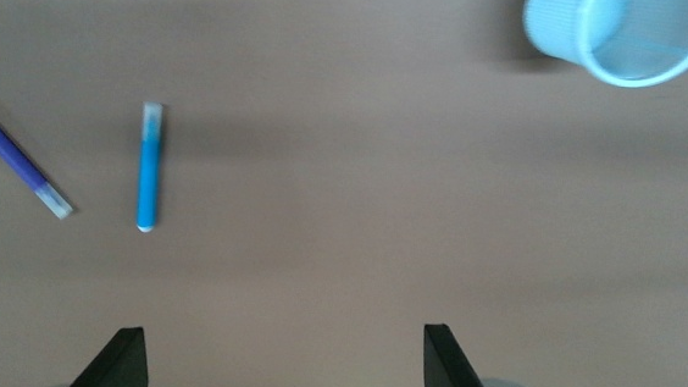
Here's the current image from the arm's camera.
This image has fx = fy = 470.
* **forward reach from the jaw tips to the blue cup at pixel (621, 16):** 227 mm.
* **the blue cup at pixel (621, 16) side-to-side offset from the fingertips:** Right by 257 mm.
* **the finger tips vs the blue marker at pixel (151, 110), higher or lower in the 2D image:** Lower.
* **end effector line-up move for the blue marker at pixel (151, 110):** Left by 136 mm, then up by 75 mm.
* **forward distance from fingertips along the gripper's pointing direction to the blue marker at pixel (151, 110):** 275 mm.
